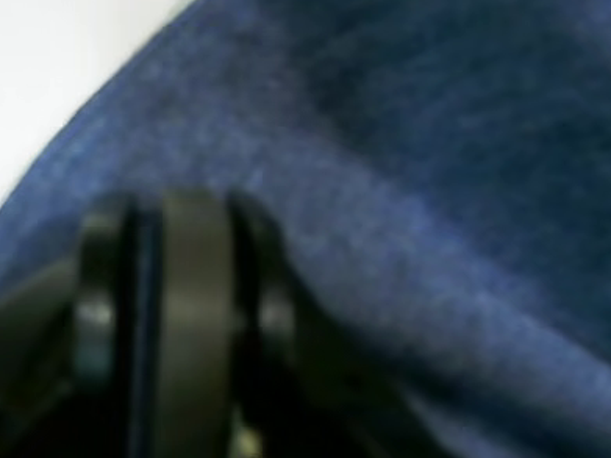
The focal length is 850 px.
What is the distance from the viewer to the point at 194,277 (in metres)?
0.100

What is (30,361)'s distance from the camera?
0.085 meters

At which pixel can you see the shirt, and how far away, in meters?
[571,243], 0.156 meters

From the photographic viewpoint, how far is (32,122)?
155 mm

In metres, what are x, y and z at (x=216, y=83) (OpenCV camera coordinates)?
(-0.015, -0.024, 0.143)

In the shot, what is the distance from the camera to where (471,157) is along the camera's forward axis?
152 mm

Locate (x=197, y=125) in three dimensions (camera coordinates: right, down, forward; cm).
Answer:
(-1.8, -1.7, 14.1)

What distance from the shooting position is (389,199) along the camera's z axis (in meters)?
0.151

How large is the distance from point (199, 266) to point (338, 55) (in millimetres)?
59

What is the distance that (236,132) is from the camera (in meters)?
0.143

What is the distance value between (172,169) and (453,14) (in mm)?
51

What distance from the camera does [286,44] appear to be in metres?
0.145

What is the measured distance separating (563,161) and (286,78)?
48 mm

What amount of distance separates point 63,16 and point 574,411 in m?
0.116

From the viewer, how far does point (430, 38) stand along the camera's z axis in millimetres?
146
